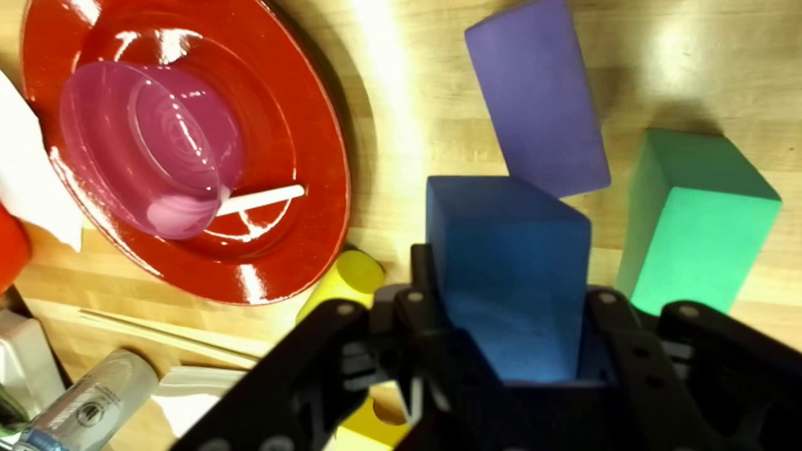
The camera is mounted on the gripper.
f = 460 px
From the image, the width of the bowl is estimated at 0.124 m.
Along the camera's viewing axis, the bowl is 0.334 m out.
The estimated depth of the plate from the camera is 0.285 m.
